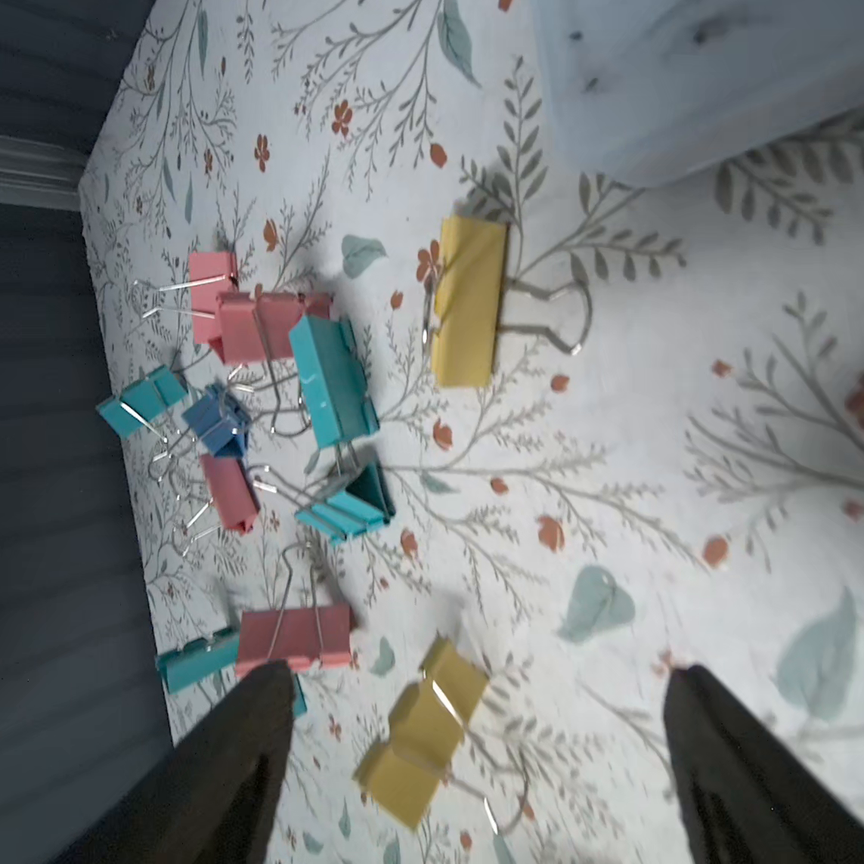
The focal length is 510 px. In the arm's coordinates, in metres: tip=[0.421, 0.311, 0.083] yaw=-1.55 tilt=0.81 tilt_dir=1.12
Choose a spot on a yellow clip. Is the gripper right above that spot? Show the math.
Yellow clip: pixel (419, 729)
Spot straight below the gripper: (654, 567)
Error right in the image ≈ -0.067 m
Error up in the image ≈ -0.065 m
Image right, in the arm's axes = (cos(yaw), sin(yaw)) = (cos(-1.55), sin(-1.55)) = (0.021, -1.000)
Image up, in the arm's axes = (-sin(yaw), cos(yaw)) = (1.000, 0.021)
Move = error right × image right + error up × image up = -0.067 × (0.021, -1.000) + (-0.065) × (1.000, 0.021) = (-0.066, 0.066) m
Goal = tip + move = (0.421, 0.311) + (-0.066, 0.066) = (0.355, 0.377) m
Distance to move = √((-0.066)² + 0.066²) = 0.093 m
Lined up (within 0.02 m)? 0.093 ≥ 0.02, so no
